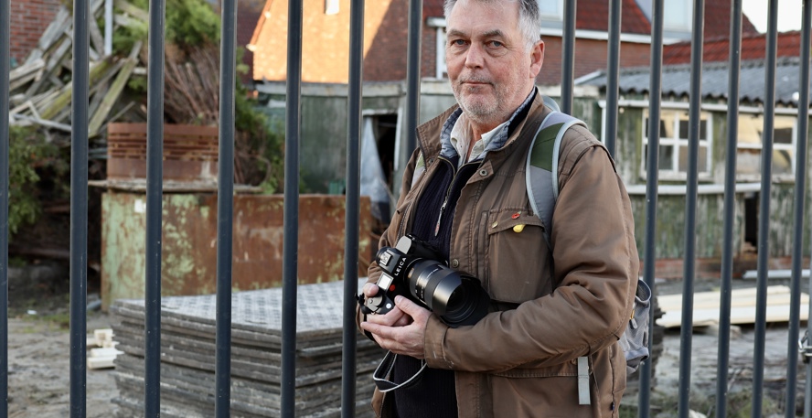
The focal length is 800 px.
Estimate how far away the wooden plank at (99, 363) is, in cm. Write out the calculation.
Edges: (87, 364), (114, 362)
Real size ≈ 24.5 cm
Apparent size = √((114 - 87)² + (364 - 362)²) = 27 px
Depth = focal length · real size / apparent size = 800 · 24.5 / 27 = 725.9 cm
